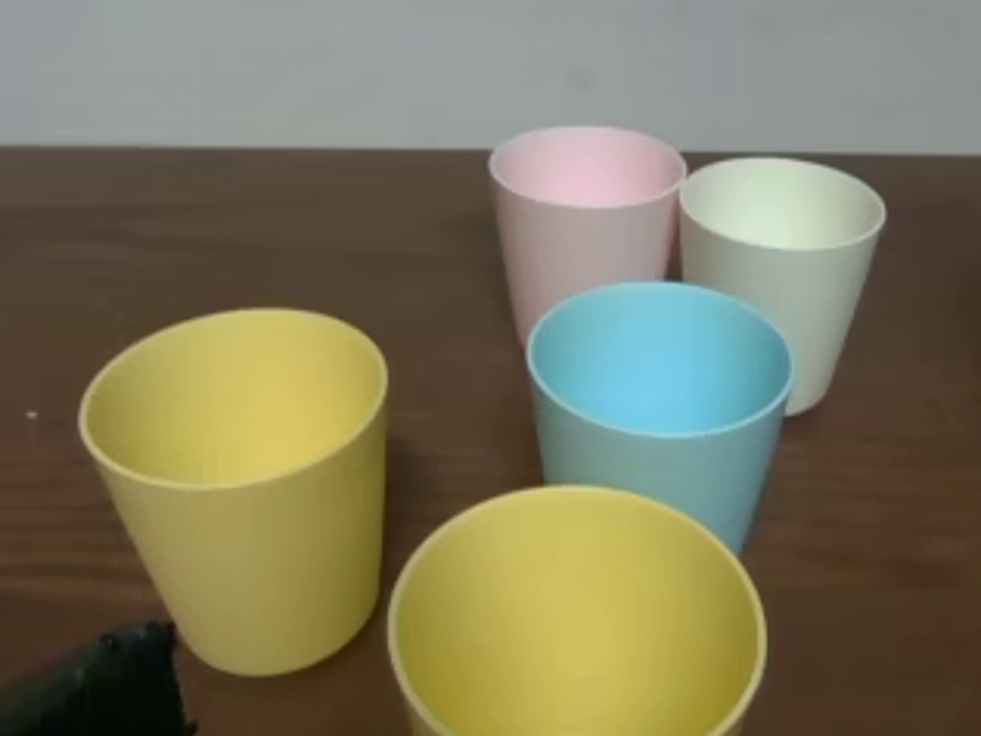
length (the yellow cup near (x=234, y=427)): 100 millimetres
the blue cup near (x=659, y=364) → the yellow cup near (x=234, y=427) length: 129 millimetres
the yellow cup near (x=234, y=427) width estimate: 66 millimetres
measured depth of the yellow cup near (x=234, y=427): 293 millimetres
